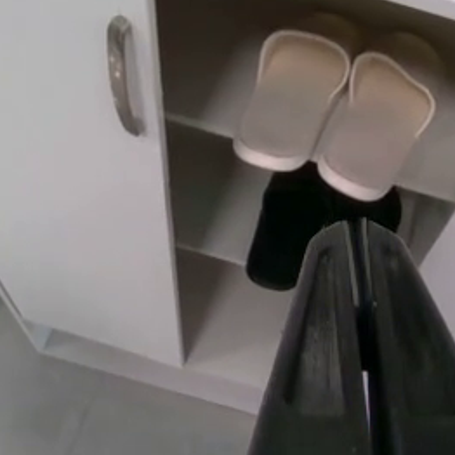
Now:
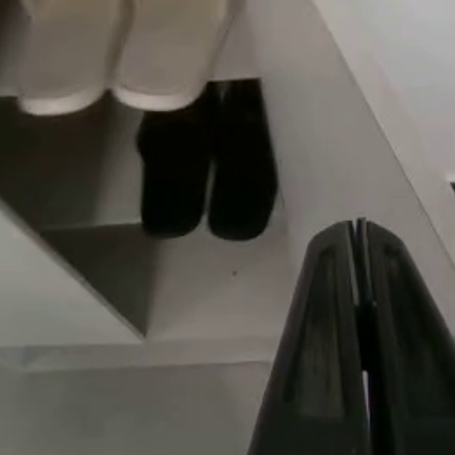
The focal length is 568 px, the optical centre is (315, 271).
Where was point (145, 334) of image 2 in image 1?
[186, 360]
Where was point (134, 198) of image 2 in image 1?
[244, 244]
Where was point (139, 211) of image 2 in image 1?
[246, 256]
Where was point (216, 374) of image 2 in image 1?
[226, 416]
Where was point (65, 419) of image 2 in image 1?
[67, 412]
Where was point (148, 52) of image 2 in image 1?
[354, 146]
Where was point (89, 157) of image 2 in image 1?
[210, 189]
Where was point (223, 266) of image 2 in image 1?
[272, 320]
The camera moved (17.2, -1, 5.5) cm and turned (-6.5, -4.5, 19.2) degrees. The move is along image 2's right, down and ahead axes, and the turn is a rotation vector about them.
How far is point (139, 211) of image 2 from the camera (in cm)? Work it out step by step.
In image 1: (246, 256)
Lens distortion: small
Corrected for the turn = (246, 256) rotated by (6.5, 4.5, -19.2) degrees = (278, 209)
Parallax in x = 278 - 139 = 139 px
Pixels from centre = 278 - 315 = -37 px
Depth = (focal length · move right - pixels from centre · move ahead) / parallax = (568 · 17.2 - (-37) · 5.5) / 139 = (9769.6 - (-203.5)) / 139 = 9973.1 / 139 = 71.7 cm
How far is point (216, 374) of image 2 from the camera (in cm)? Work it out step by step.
In image 1: (226, 416)
Lens distortion: small
Corrected for the turn = (226, 416) rotated by (6.5, 4.5, -19.2) degrees = (312, 363)
Parallax in x = 312 - 216 = 96 px
Pixels from centre = 312 - 315 = -3 px
Depth = (focal length · move right - pixels from centre · move ahead) / parallax = (568 · 17.2 - (-3) · 5.5) / 96 = (9769.6 - (-16.5)) / 96 = 9786.1 / 96 = 101.9 cm
